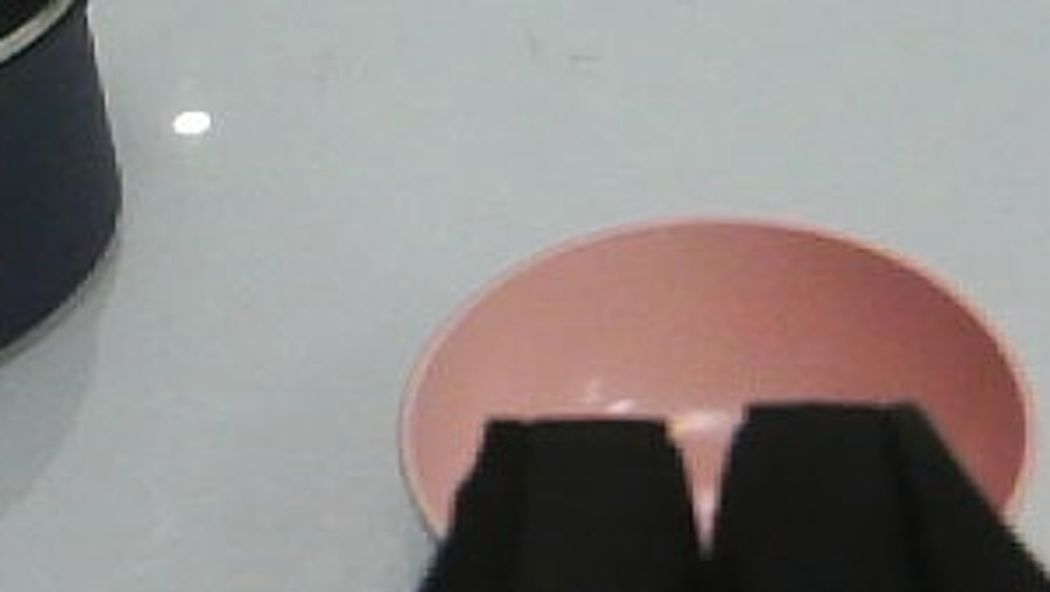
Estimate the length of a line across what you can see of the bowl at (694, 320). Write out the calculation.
Actual size: about 13.1 cm
Opposite edges: (412, 380), (1017, 364)
Apparent size = sqrt((1017 - 412)^2 + (380 - 364)^2) = 605 px
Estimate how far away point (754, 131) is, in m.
0.570
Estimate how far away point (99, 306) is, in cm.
49.1
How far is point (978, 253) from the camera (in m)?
0.508
